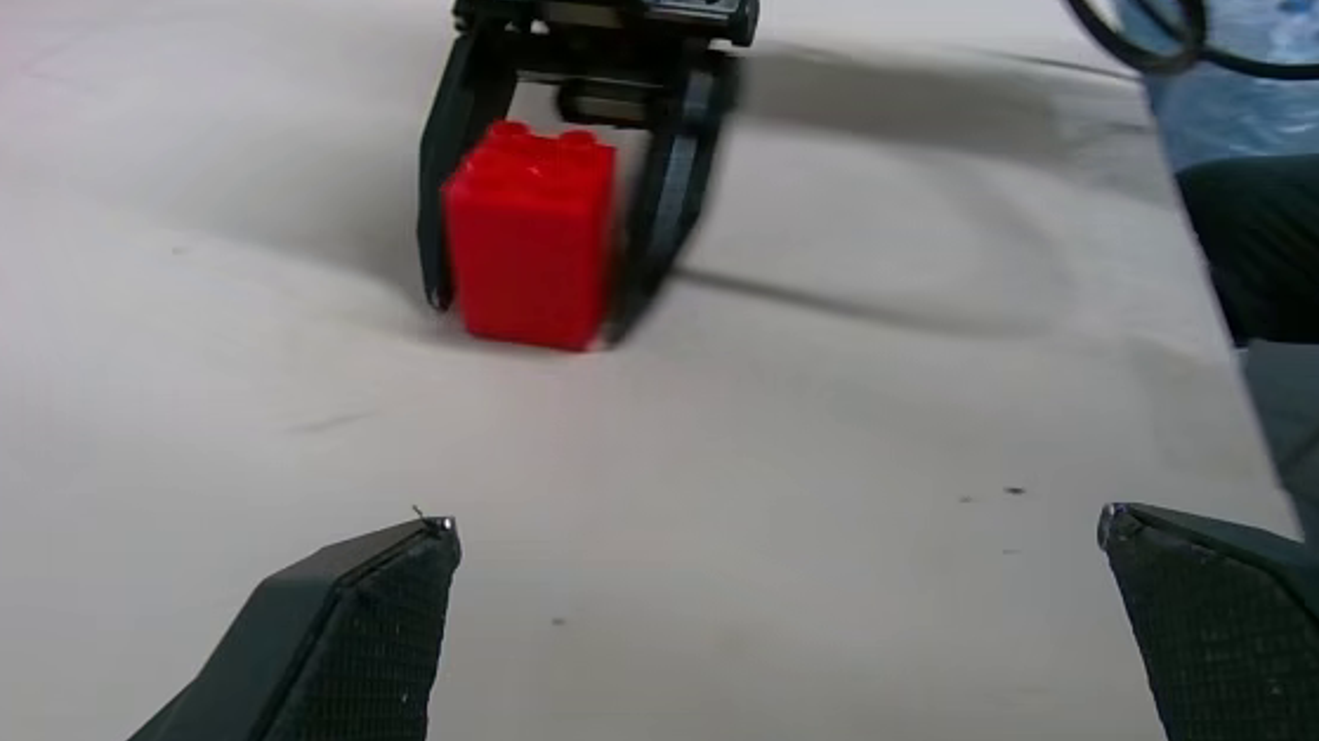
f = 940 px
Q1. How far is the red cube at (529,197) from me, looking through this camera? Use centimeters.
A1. The red cube at (529,197) sits about 20 cm away.

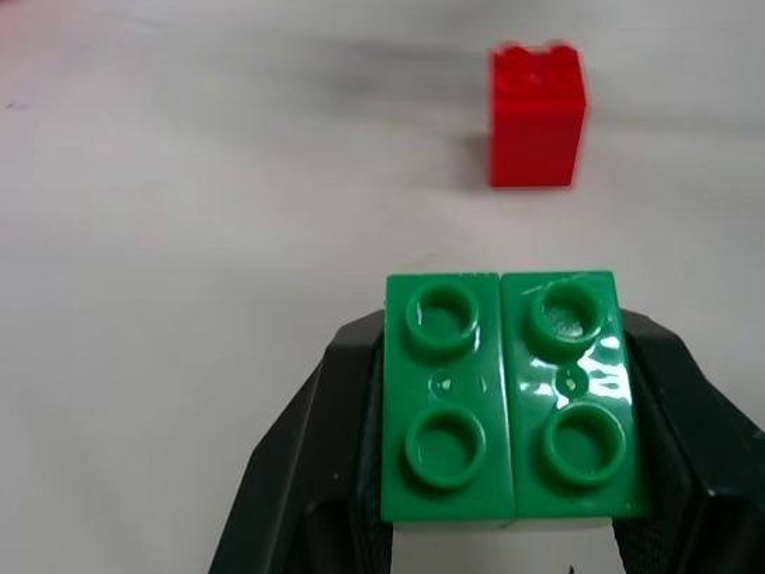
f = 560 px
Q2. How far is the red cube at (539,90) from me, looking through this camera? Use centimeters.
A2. The red cube at (539,90) sits about 18 cm away.

